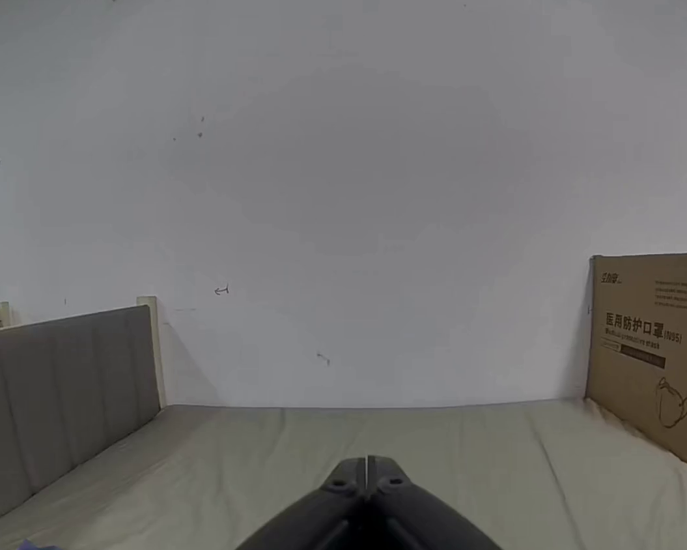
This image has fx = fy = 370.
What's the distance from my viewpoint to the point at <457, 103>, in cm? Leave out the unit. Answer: 111.5
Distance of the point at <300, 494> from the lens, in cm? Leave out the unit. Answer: 62.9
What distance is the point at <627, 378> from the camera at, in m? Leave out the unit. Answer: 0.848
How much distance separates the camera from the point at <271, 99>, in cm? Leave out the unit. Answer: 115.5
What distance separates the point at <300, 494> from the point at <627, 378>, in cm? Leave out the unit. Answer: 95.8
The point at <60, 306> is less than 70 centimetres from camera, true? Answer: No.
